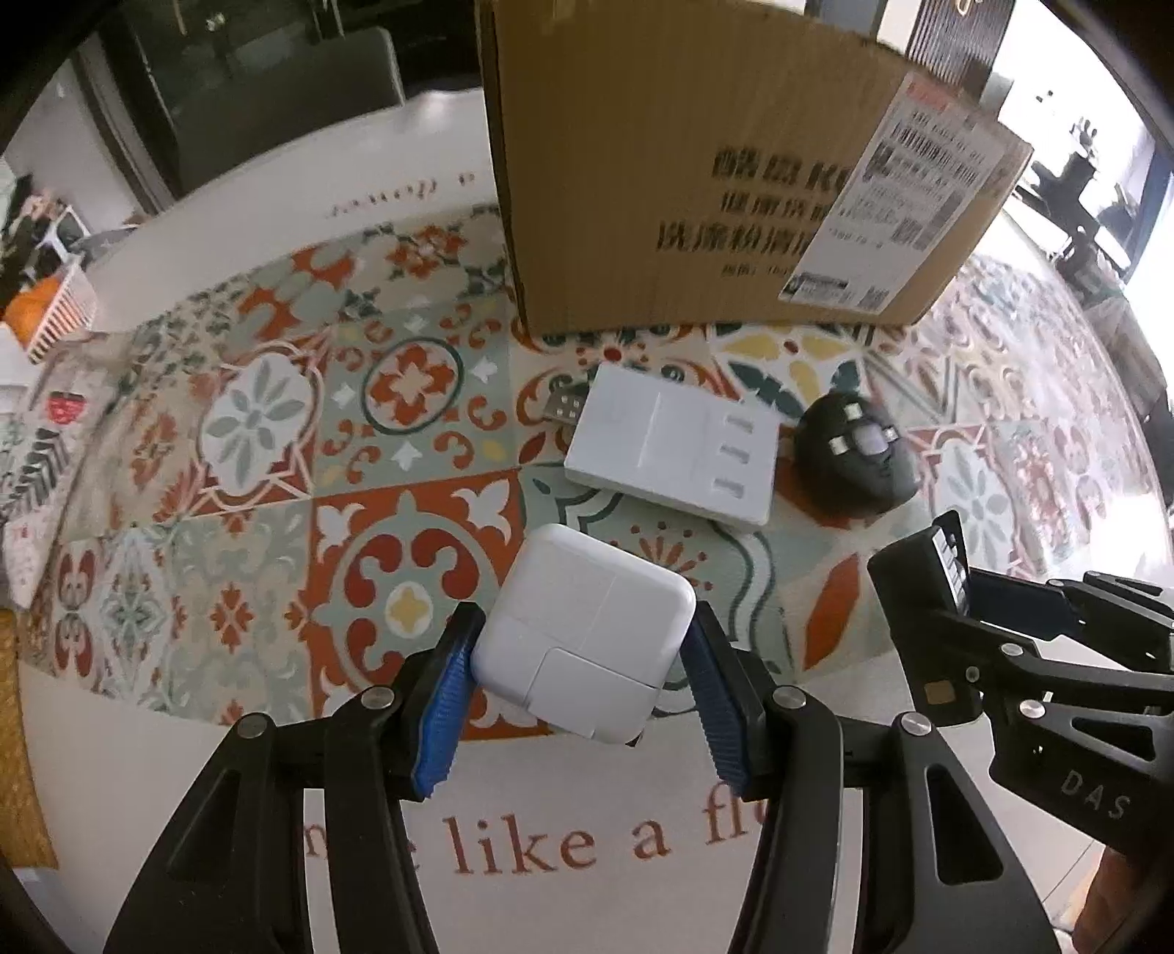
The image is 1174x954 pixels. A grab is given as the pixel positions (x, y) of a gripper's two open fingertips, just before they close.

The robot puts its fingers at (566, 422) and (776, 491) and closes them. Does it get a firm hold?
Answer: Yes

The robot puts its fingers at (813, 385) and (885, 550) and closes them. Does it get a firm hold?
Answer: Yes

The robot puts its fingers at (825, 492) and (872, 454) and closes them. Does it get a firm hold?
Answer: No

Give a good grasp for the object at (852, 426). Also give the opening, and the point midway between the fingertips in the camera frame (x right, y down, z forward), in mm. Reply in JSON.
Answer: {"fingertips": [[789, 397], [896, 540]], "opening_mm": 80, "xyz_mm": [114, -14, 171]}

